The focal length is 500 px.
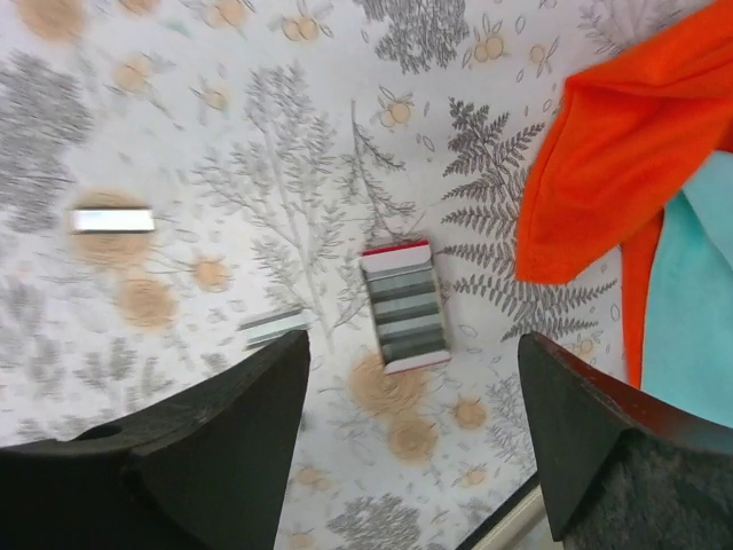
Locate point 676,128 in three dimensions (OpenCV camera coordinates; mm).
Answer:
(145, -69, 219)

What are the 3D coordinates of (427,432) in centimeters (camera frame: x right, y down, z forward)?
(3.8, 9.7, 30.3)

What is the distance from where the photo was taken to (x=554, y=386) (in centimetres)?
10.8

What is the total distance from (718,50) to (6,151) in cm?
32.8

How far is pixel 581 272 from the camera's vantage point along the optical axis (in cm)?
28.3

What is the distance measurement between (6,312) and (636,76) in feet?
1.110

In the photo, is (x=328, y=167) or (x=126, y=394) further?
(x=126, y=394)

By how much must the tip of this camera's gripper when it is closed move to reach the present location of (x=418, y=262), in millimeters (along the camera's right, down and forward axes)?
(15, -27, 121)

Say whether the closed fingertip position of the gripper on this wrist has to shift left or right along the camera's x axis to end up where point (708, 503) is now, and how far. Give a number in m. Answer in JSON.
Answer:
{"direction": "right", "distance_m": 0.023}

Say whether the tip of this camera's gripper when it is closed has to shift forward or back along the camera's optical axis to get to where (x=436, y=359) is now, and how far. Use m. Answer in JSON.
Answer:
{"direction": "forward", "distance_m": 0.135}

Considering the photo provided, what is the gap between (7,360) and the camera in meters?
0.285

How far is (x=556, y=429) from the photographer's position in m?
0.106

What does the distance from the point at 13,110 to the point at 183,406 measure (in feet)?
0.786

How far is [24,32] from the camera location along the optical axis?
250mm

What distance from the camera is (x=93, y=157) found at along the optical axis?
0.862 ft

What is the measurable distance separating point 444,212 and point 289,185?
0.085 m

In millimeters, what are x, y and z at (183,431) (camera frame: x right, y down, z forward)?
(-27, 24, 77)

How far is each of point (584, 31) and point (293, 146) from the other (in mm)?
166

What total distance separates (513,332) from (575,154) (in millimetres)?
108

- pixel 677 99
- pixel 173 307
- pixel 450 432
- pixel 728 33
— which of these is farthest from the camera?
pixel 450 432

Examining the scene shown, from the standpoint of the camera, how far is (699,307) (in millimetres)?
269

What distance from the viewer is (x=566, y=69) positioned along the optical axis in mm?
257

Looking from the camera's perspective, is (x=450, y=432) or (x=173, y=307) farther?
(x=450, y=432)

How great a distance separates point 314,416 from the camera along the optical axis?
11.73 inches

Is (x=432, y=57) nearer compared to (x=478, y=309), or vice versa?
(x=432, y=57)

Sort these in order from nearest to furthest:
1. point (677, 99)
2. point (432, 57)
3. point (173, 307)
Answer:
point (677, 99)
point (432, 57)
point (173, 307)

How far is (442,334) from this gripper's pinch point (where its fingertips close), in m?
0.139
